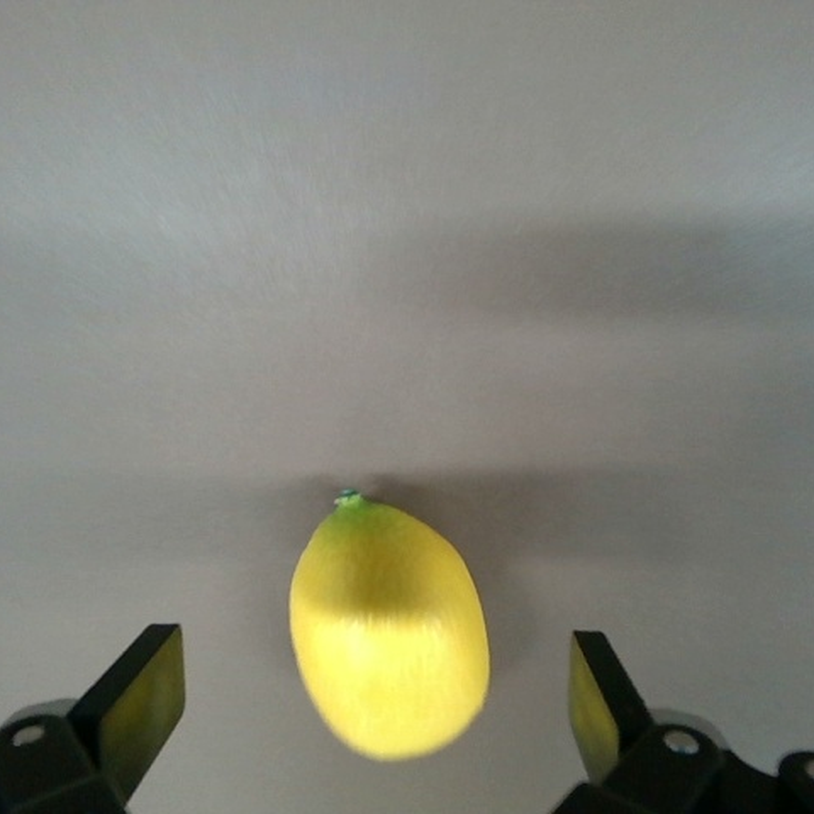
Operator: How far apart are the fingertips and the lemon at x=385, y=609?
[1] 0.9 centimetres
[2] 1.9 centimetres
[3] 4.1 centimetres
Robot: [2] 1.9 centimetres
